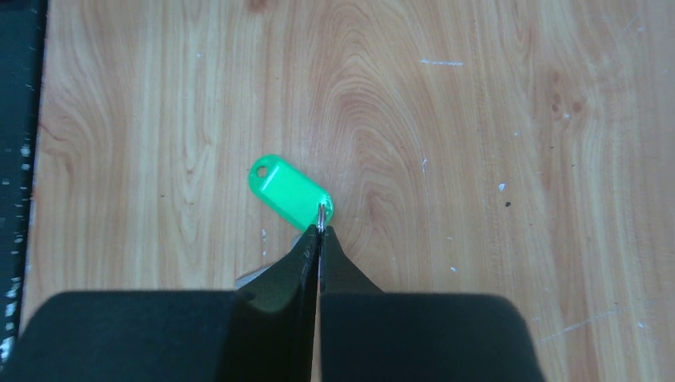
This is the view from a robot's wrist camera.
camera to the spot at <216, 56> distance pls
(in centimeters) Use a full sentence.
From the viewpoint of this photo, the spot at <216, 56> is 18.1 centimetres away.
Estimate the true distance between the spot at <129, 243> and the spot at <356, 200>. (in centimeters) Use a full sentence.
Measured in 3D, the distance from the spot at <129, 243> to the spot at <356, 200> is 11.4 centimetres.
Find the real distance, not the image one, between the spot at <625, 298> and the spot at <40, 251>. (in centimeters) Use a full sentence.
A straight line from the spot at <625, 298> to the spot at <40, 251> would be 28.5 centimetres long.
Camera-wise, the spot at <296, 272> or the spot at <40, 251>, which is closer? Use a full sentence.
From the camera's viewpoint, the closer of the spot at <296, 272> and the spot at <40, 251> is the spot at <296, 272>.
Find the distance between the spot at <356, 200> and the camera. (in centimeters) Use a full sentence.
The distance between the lens and the spot at <356, 200> is 16.9 centimetres.
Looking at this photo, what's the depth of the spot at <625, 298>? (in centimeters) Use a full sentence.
In this image, the depth of the spot at <625, 298> is roughly 16.1 centimetres.
